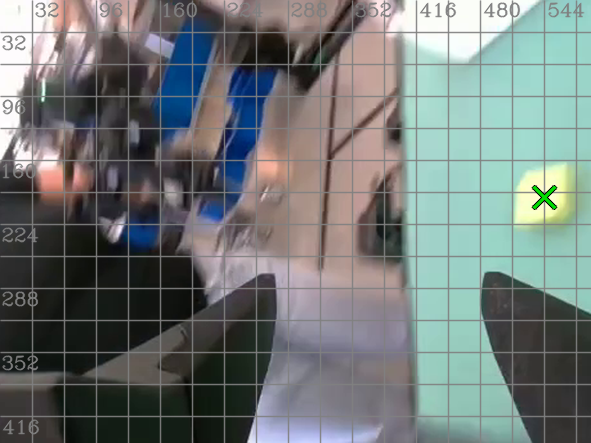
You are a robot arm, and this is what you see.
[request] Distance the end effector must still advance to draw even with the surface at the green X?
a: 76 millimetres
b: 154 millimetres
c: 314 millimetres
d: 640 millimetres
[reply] b: 154 millimetres
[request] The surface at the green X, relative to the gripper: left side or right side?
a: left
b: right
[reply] b: right
